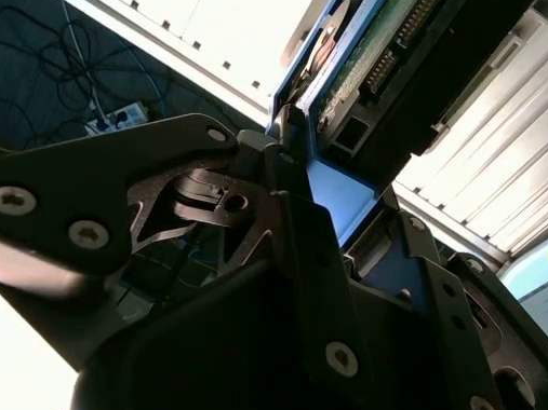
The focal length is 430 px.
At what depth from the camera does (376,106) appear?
12.7 cm

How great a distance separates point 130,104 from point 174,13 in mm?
1054

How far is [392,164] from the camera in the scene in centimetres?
13.2

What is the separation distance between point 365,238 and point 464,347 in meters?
0.06

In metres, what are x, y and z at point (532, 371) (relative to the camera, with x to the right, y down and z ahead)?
(0.061, 0.039, 0.099)

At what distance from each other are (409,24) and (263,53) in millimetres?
380

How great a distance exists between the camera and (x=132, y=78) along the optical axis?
1.40 meters

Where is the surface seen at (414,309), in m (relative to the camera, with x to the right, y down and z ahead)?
(0.032, 0.023, 0.096)

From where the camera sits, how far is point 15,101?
1486 mm

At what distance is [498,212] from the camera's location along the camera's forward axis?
53.3 cm

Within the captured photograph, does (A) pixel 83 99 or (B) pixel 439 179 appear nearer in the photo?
(B) pixel 439 179

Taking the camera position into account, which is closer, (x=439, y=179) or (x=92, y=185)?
(x=92, y=185)

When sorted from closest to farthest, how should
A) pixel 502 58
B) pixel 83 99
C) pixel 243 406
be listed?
pixel 243 406, pixel 502 58, pixel 83 99

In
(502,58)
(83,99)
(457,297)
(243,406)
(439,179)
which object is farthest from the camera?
(83,99)

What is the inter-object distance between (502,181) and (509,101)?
102 millimetres

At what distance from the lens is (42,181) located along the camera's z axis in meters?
0.07

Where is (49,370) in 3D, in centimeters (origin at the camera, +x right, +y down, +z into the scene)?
(-3.3, 2.5, 6.6)

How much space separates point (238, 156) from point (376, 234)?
5.1 centimetres

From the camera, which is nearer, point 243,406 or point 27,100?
point 243,406

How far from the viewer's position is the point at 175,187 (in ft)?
0.35

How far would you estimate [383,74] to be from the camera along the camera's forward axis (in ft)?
0.41

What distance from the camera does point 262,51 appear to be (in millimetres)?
473

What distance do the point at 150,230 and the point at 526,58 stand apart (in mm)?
471
